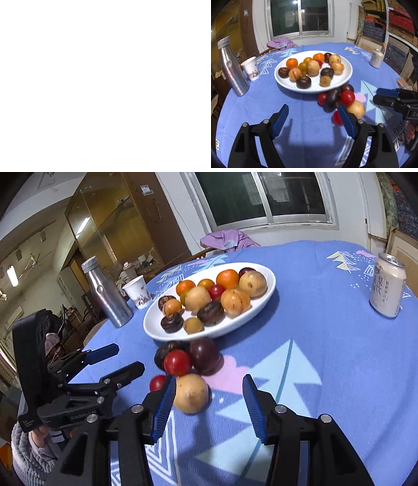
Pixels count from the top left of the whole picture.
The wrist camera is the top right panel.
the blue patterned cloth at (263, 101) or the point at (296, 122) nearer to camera The point at (296, 122)
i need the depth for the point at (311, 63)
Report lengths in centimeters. ~22.6cm
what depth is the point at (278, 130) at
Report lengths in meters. ~0.072m
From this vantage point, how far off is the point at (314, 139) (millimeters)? ~122mm
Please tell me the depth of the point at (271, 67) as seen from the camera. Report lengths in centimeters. ~33.0cm
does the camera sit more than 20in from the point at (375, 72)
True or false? False
